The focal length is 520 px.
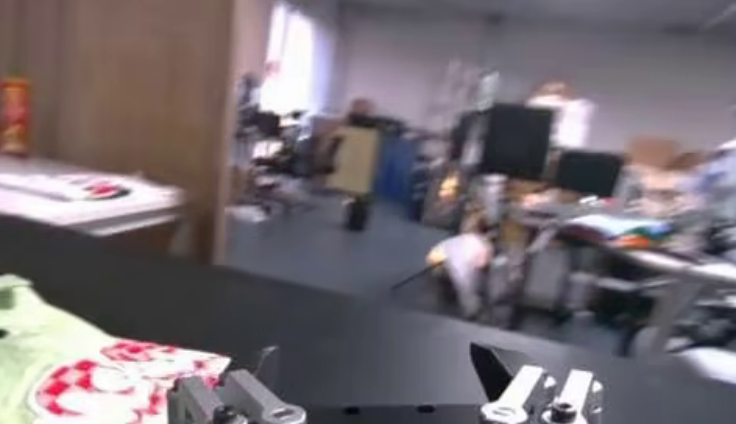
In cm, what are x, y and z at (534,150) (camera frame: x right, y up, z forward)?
(69.7, 25.7, 219.6)

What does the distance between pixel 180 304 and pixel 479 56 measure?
20.450 ft

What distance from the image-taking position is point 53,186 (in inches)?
37.63

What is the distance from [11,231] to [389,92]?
6.027 meters

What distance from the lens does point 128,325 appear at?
46.4cm

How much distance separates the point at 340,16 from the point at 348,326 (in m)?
6.300

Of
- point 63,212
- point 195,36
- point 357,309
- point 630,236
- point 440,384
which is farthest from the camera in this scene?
point 630,236

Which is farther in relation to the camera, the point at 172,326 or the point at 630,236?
the point at 630,236

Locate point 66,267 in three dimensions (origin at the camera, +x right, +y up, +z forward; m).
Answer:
(-0.349, -0.064, 0.577)

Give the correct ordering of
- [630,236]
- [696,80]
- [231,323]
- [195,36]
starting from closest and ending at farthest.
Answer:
[231,323] < [195,36] < [630,236] < [696,80]

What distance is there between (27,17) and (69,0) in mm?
173

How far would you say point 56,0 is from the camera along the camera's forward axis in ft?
5.114

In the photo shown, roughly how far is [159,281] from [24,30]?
1476 millimetres

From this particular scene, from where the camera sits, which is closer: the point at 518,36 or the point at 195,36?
the point at 195,36

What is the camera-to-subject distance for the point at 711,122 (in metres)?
6.072

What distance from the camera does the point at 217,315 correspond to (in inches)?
20.29

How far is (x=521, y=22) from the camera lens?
20.343 feet

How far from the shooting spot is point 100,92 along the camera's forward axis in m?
1.549

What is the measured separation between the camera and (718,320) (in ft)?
4.989

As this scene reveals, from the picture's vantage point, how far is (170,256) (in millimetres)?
674

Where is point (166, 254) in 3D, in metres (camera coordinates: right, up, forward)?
(-0.271, -0.058, 0.678)

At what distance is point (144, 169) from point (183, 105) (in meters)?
0.235

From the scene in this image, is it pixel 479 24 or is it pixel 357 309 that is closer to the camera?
pixel 357 309
